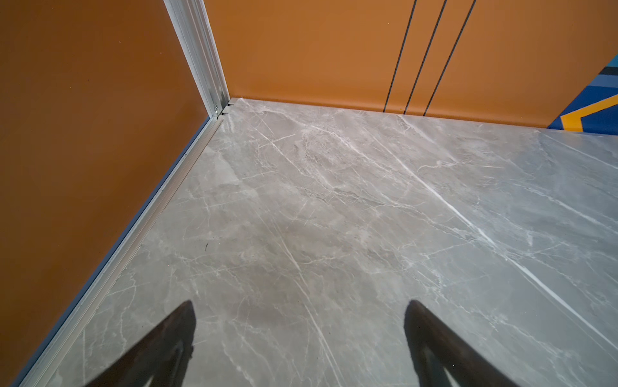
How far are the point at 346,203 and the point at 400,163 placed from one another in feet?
0.355

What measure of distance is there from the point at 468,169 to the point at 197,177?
0.384 meters

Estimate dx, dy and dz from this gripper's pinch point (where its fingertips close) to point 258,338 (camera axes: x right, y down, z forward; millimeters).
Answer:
(-42, 72, 96)

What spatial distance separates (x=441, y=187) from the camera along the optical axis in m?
0.285

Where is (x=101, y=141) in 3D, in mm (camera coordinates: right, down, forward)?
(-245, -55, 258)

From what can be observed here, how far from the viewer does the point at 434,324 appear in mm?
79

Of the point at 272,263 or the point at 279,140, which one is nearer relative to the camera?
the point at 272,263

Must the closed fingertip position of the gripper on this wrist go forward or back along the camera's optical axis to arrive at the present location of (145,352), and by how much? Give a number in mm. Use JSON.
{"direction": "back", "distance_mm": 30}

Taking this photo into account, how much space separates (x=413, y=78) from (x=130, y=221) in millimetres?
488

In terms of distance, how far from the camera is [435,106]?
0.391 meters

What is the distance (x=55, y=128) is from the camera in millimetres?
216

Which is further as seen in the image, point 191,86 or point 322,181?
point 191,86

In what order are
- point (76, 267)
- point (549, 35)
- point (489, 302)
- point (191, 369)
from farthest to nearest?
point (549, 35) > point (76, 267) > point (489, 302) > point (191, 369)

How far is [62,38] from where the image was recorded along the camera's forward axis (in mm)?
212

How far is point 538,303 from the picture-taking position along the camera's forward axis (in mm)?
203

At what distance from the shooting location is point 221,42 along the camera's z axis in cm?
38.6

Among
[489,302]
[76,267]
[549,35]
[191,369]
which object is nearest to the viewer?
[191,369]

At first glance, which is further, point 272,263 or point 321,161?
point 321,161

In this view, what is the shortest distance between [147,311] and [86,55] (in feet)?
0.855

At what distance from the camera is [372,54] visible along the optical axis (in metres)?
0.354

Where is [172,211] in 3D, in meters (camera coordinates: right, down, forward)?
(-0.169, 0.025, 0.275)

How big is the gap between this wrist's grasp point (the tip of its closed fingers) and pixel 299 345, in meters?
0.120

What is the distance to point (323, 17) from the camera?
0.333 meters

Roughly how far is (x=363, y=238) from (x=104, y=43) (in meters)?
0.364

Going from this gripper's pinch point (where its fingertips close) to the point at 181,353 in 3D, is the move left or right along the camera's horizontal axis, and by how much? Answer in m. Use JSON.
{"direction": "left", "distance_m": 0.048}

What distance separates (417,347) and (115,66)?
1.261 feet

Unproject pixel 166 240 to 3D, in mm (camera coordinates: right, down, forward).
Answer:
(-161, 54, 251)
